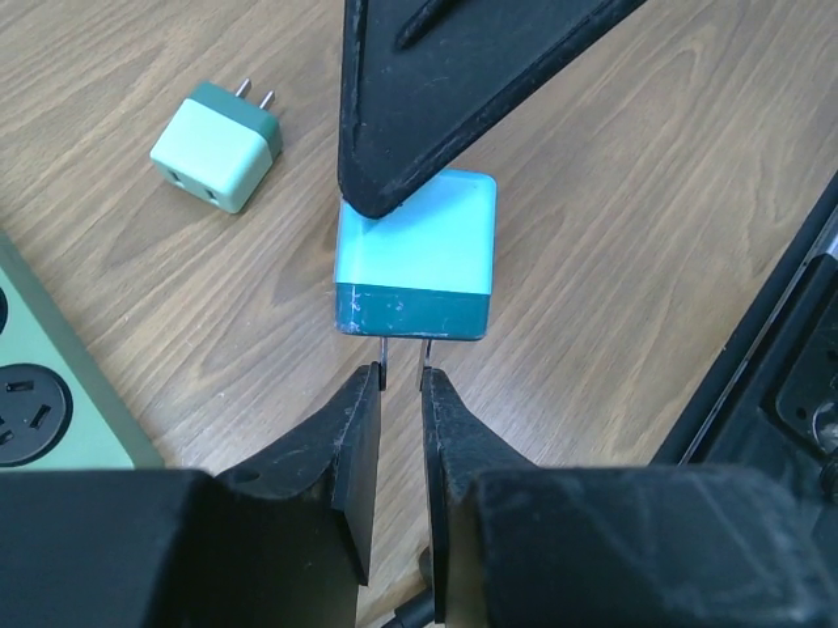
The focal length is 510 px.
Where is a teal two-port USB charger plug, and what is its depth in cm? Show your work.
Location: (418, 255)
Opposite edges: (335, 256), (492, 256)
Span in the image = 492 - 335 = 157 px
True span ≈ 4.1 cm
Distance from the camera = focal length * true span / span in the image = 510 * 4.1 / 157 = 13.3 cm
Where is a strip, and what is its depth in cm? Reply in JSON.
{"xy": [53, 380], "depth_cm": 18.5}
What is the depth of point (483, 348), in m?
0.25
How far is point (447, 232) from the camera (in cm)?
13.0
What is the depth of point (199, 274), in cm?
23.4
